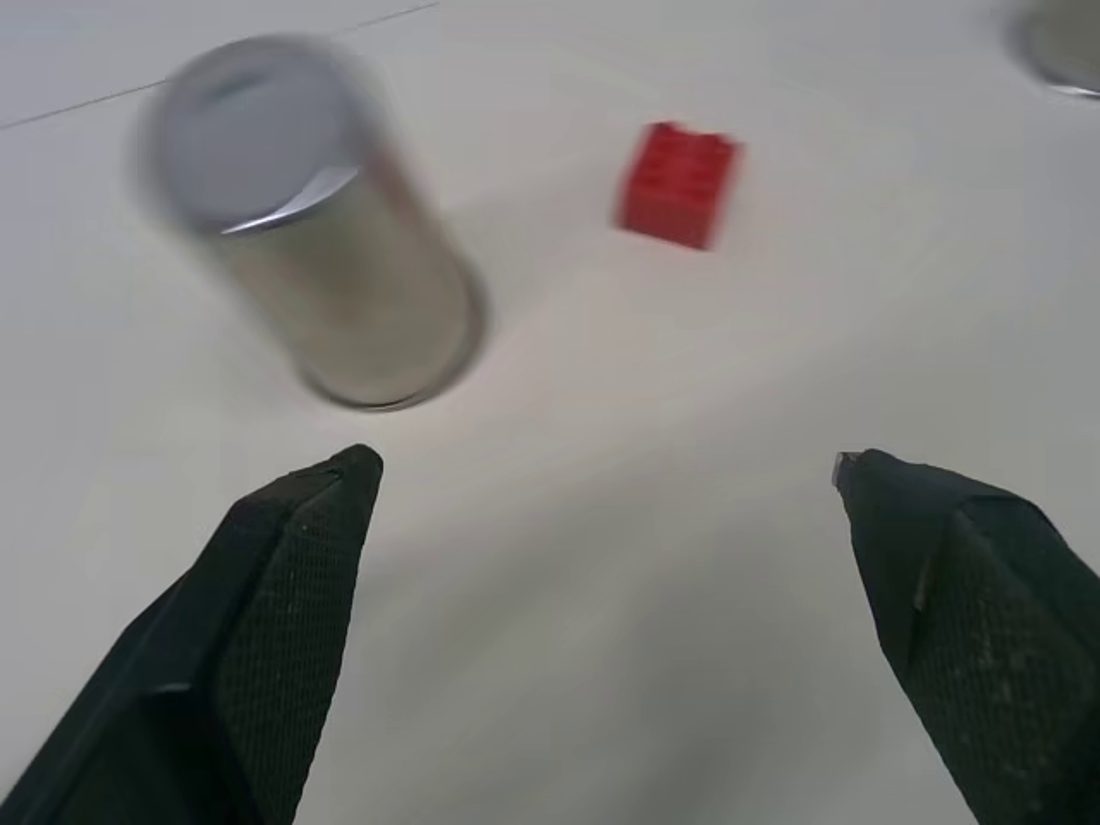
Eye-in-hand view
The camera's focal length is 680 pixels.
Quick check: width of the block located at (681, 176)? (in metres)
Answer: 0.031
How far away from the viewer does the block located at (681, 176) sit? (in metres)
Answer: 0.212
